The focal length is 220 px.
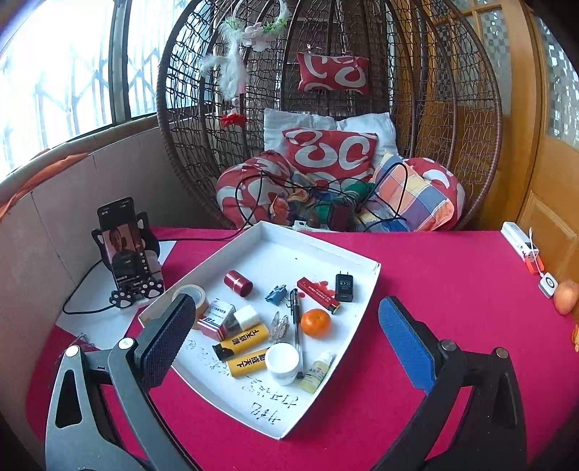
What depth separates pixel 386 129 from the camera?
797 mm

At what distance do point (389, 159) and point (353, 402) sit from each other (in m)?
0.727

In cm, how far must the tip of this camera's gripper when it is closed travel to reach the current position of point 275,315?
17.6

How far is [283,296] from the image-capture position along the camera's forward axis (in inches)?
13.50

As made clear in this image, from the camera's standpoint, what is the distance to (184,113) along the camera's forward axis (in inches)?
19.87

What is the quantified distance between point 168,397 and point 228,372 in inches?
3.68

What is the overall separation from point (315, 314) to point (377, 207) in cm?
48.1

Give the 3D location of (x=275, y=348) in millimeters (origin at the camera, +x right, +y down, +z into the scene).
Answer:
(-12, 118, 216)

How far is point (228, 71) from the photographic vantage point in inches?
18.58

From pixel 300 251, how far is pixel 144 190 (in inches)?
20.09

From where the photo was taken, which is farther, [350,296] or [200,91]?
[200,91]

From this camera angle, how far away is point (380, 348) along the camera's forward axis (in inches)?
10.39

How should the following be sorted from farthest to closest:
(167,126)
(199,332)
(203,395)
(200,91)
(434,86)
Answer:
(434,86) > (200,91) > (167,126) > (199,332) > (203,395)

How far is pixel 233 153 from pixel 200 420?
770mm

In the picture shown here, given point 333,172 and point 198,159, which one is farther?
point 333,172

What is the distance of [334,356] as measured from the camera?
25.9cm

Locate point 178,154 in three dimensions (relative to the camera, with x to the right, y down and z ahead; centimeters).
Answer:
(-26.9, -20.7, 48.3)

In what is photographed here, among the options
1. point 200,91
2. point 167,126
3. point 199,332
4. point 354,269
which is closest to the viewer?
point 199,332

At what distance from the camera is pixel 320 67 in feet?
2.357

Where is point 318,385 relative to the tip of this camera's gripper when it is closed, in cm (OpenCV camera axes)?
(3.8, 13.7, 8.7)

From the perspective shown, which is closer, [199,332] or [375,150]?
[199,332]

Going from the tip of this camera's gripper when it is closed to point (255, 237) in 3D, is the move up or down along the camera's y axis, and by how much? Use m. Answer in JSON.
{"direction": "up", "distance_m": 0.036}

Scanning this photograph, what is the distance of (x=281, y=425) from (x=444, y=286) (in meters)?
0.360

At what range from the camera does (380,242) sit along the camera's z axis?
0.456 metres

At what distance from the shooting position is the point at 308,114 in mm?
882

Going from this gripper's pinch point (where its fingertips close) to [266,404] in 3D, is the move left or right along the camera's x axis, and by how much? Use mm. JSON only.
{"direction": "left", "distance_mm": 24}

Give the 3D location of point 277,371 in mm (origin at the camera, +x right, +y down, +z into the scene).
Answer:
(-9, 134, 194)
